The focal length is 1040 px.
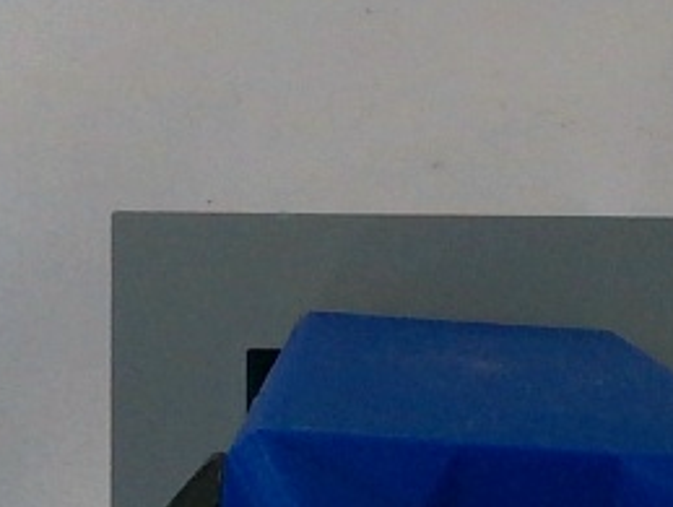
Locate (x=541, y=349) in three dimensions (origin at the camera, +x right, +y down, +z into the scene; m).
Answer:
(0.024, 0.011, 0.119)

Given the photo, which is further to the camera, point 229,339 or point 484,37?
point 484,37

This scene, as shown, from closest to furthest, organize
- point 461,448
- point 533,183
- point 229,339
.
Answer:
point 461,448 → point 229,339 → point 533,183

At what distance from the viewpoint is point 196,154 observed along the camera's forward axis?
22.5 cm

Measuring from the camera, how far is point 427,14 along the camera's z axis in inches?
8.84

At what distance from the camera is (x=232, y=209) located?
0.225 m

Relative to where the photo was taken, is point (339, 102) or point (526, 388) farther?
point (339, 102)

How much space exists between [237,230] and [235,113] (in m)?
0.088

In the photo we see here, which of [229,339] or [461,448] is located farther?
[229,339]

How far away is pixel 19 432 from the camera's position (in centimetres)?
22.5

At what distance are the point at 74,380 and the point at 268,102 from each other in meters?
0.073

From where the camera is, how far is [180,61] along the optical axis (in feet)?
0.742

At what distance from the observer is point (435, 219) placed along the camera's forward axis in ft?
0.459

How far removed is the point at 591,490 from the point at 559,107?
16.0 centimetres

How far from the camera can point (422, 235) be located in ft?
0.463

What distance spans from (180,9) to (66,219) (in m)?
0.052

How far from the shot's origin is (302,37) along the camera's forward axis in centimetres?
22.5

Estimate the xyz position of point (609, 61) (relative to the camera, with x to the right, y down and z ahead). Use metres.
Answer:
(0.059, -0.042, 0.223)

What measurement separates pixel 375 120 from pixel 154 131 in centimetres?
4.8

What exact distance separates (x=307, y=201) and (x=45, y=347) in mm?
65

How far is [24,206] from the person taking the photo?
0.226 meters

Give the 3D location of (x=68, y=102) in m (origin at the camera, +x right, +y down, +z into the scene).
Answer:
(-0.058, -0.033, 0.227)

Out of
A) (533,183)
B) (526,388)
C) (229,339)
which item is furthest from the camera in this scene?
(533,183)
